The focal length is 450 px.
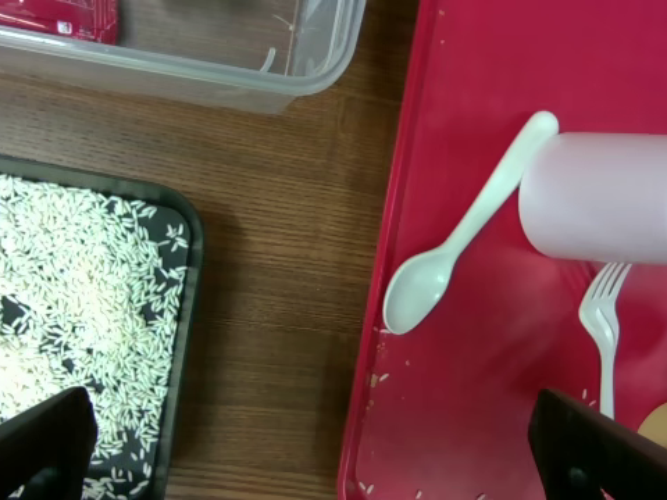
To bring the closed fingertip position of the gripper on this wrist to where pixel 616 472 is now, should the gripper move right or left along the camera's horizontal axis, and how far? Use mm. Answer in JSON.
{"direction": "right", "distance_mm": 49}

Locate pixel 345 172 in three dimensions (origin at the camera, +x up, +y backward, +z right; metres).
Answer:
(0.044, -0.257, 0.006)

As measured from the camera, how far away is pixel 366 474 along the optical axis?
0.27m

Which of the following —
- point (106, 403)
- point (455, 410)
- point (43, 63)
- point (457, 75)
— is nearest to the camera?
point (43, 63)

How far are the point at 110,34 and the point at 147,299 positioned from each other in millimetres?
136

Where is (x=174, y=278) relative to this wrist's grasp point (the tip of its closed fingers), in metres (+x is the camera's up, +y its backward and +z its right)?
(0.019, -0.142, -0.080)

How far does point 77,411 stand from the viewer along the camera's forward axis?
0.284 ft

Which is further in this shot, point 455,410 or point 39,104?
point 455,410

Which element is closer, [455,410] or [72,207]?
[72,207]

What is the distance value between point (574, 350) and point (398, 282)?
0.13 metres

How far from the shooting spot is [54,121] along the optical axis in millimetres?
221

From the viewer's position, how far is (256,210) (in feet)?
0.81

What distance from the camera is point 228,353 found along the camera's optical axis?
25.2cm

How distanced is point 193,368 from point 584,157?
0.24 m

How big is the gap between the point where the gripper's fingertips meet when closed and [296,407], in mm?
179

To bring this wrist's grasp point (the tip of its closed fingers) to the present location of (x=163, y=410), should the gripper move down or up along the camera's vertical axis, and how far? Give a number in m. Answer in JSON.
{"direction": "down", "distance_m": 0.053}

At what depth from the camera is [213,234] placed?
244 millimetres

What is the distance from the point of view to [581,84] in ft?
0.92

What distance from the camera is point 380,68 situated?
0.838ft

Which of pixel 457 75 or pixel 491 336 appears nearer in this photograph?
pixel 457 75

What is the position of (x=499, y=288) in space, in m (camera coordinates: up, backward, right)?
(-0.024, -0.281, 0.102)

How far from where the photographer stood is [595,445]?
0.08 metres

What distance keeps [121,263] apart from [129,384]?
0.213ft

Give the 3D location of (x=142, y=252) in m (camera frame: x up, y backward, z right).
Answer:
(-0.001, -0.232, -0.100)

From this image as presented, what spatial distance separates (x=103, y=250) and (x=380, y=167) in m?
0.16

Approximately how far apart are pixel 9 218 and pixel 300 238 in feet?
0.48

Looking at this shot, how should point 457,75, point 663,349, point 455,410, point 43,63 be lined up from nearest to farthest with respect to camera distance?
point 43,63 < point 457,75 < point 455,410 < point 663,349
